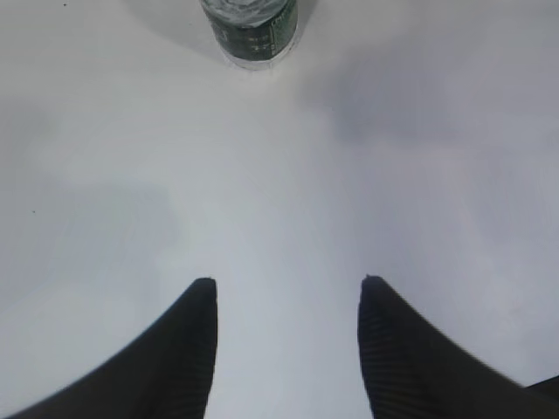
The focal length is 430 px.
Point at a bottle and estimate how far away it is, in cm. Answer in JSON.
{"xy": [253, 30], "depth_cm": 25.3}
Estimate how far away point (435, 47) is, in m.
0.32
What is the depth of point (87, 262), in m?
0.32
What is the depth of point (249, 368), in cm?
31.1
